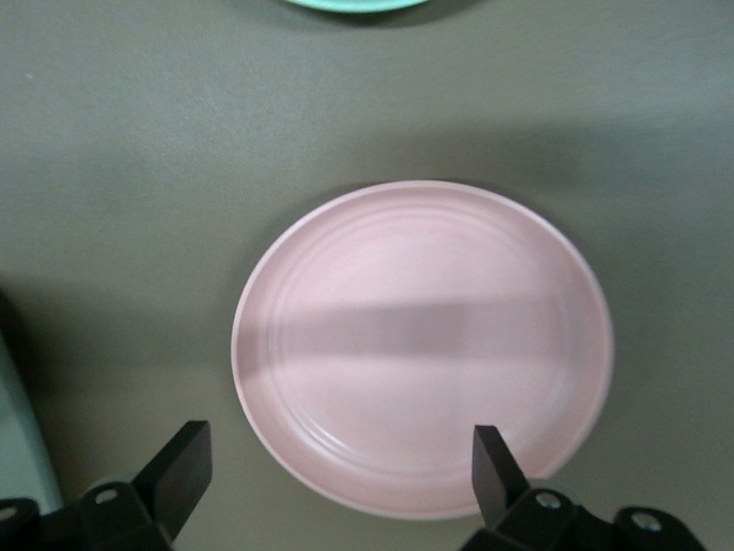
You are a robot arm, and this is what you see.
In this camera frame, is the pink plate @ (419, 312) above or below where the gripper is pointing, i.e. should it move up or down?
up
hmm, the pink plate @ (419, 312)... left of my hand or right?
right
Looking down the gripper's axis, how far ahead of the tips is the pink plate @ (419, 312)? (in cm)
9.0 cm
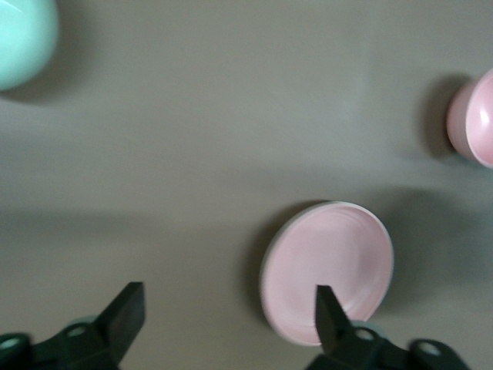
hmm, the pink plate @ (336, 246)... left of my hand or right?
right
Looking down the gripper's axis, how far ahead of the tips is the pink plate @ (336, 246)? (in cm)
24.2 cm
